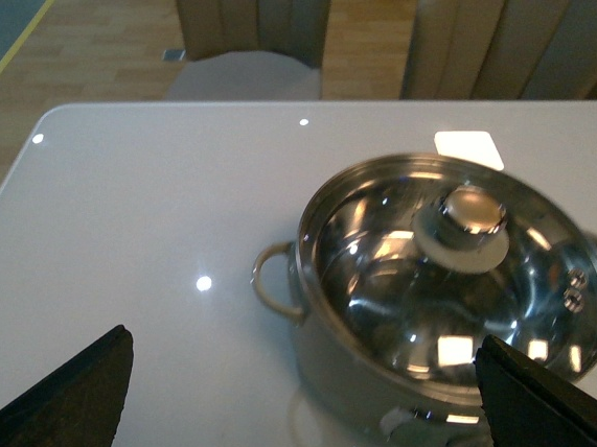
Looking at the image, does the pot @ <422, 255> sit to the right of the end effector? yes
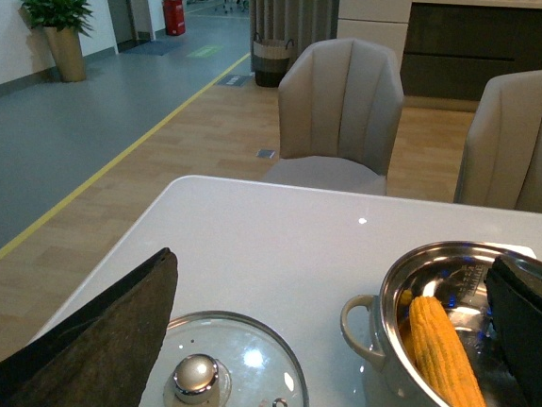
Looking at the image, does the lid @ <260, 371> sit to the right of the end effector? no
